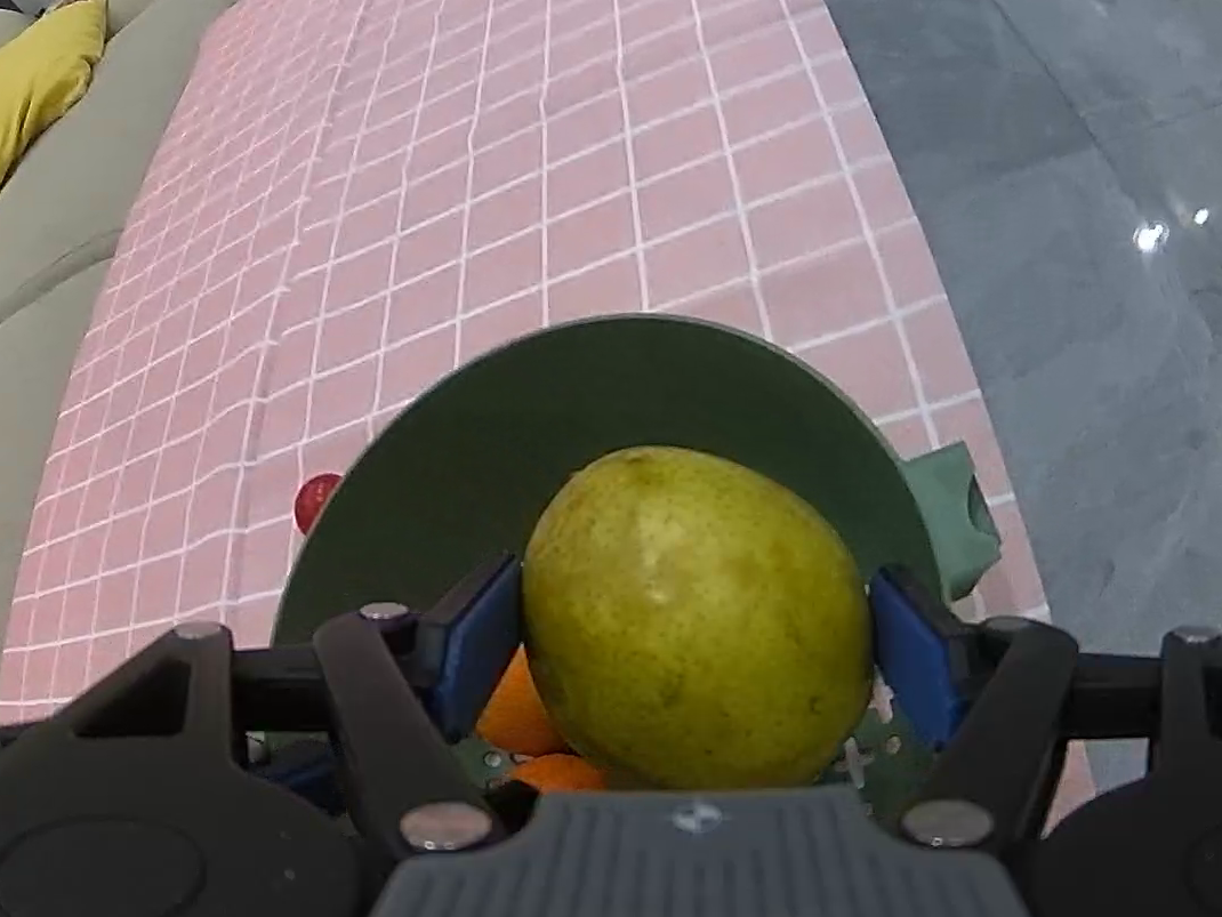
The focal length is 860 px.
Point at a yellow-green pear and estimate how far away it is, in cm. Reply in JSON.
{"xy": [698, 619], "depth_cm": 11.3}
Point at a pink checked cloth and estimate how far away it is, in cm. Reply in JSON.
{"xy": [507, 88], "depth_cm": 47.7}
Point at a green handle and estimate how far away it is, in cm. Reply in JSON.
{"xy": [958, 511], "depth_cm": 17.5}
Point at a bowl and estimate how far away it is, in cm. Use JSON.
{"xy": [621, 385], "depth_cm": 25.3}
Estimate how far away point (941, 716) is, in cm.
9.3
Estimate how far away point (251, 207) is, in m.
0.542
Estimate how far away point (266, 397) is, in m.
0.423
